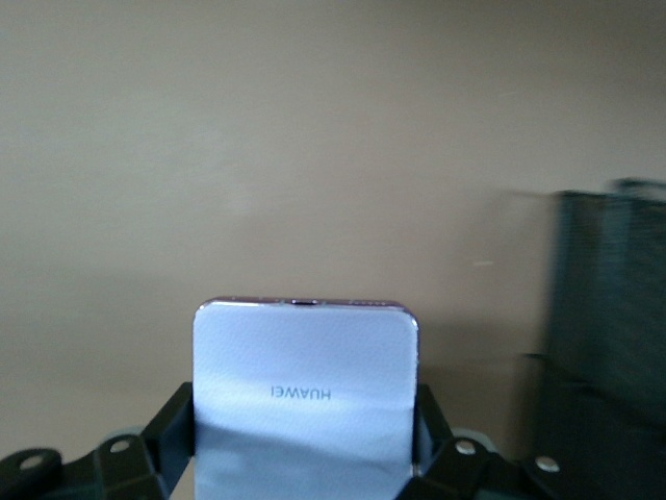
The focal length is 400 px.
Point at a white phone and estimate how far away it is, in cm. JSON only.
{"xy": [306, 382], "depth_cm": 13.6}
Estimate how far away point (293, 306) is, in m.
0.137
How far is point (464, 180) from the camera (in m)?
0.322
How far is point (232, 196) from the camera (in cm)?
31.7
